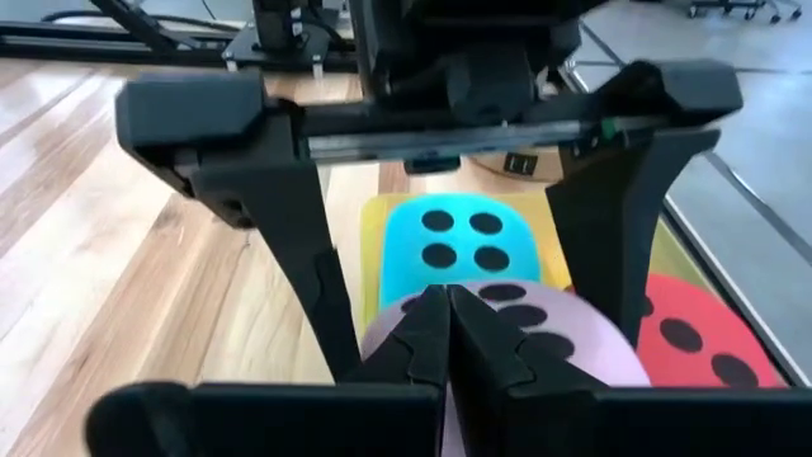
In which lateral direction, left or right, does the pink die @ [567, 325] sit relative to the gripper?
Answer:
Right.
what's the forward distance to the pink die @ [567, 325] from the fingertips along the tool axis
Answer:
0.6 centimetres.
